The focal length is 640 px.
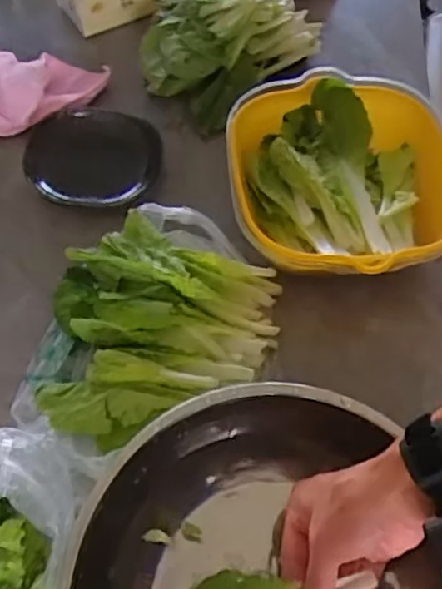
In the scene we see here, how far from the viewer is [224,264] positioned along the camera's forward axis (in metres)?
0.64

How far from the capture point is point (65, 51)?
844 millimetres

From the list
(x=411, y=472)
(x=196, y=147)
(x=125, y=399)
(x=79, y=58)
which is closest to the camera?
(x=411, y=472)

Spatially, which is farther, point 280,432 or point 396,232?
point 396,232

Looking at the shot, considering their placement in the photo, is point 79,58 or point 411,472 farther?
point 79,58

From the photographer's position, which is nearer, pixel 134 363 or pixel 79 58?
pixel 134 363

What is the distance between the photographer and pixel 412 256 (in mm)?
599

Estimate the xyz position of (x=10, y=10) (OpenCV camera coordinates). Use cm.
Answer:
(-29.8, -40.2, 88.4)

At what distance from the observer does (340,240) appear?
0.64 metres

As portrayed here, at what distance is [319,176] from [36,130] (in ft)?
1.07

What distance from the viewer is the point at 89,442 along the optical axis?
568 millimetres

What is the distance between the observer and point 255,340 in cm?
60.9

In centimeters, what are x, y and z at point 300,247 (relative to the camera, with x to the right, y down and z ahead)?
(8.0, -4.8, 64.5)

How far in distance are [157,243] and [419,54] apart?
0.53 metres

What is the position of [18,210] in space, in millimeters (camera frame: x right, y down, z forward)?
(-222, -94, 708)

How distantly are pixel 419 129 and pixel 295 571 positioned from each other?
0.46 metres

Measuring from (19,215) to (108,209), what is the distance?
0.10 m

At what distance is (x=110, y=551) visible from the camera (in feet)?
1.75

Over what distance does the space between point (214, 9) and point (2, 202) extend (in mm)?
338

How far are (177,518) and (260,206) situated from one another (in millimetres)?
311

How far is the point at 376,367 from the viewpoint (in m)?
0.63

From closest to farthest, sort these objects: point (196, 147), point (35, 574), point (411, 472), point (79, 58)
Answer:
1. point (411, 472)
2. point (35, 574)
3. point (196, 147)
4. point (79, 58)

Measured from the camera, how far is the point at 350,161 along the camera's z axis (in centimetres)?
67.8
